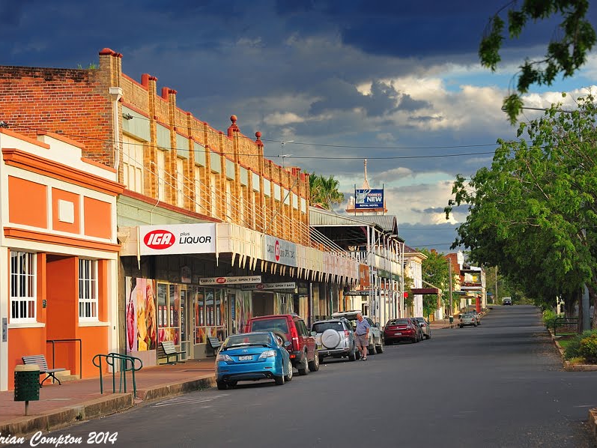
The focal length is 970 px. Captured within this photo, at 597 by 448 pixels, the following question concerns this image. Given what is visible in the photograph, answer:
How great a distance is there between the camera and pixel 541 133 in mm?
37085

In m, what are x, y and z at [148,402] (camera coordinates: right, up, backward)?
(-3.23, -3.85, -20.95)

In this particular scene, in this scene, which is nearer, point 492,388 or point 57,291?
point 492,388

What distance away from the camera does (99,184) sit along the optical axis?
28732 mm

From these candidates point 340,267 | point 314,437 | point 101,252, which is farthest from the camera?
point 340,267

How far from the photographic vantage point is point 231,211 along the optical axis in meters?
45.9

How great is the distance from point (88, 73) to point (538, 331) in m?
45.4

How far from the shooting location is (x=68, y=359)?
27.1 meters

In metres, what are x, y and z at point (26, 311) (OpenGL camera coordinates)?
(-7.04, -2.26, -25.15)

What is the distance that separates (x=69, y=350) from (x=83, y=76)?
9224 millimetres

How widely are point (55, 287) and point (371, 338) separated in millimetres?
18358

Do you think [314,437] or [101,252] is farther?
[101,252]

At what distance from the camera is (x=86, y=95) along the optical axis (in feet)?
102

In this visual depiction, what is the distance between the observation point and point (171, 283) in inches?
1432

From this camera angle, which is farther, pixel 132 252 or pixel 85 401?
pixel 132 252

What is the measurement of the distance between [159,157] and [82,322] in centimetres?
1017

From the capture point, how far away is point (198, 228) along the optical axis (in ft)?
103

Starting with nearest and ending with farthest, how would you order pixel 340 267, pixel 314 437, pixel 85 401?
pixel 314 437, pixel 85 401, pixel 340 267

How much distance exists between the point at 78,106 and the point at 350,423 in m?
19.2

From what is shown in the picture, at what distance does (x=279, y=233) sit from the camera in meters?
55.8

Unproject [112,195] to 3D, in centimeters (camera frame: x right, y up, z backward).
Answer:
(-575, 89, -3008)

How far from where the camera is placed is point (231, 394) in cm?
2227

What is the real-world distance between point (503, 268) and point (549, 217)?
14.4 m
